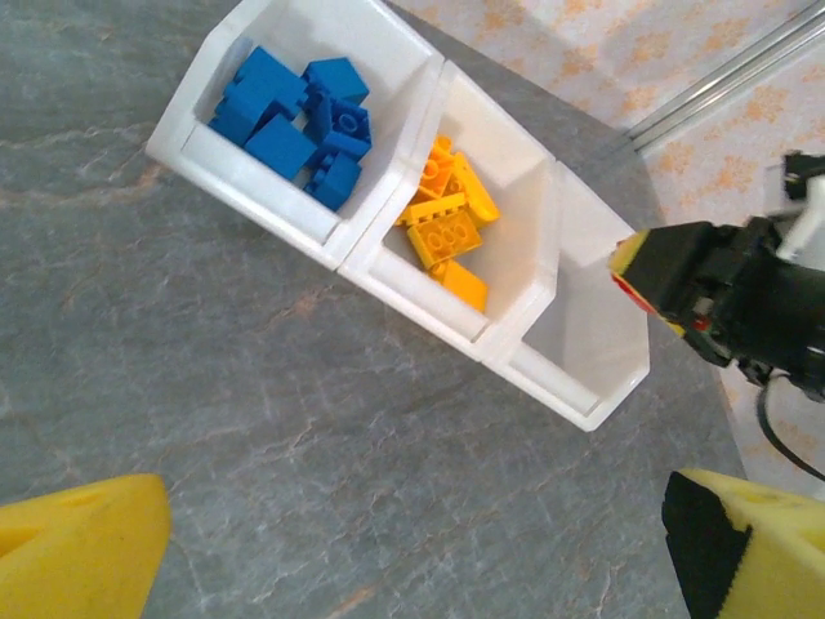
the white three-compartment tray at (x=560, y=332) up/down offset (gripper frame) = Down by 146 mm.
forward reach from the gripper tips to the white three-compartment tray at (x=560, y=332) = 339 mm.
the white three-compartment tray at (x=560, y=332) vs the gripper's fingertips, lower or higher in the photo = Higher.
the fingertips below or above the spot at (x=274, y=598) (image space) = Above.
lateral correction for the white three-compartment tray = Right.
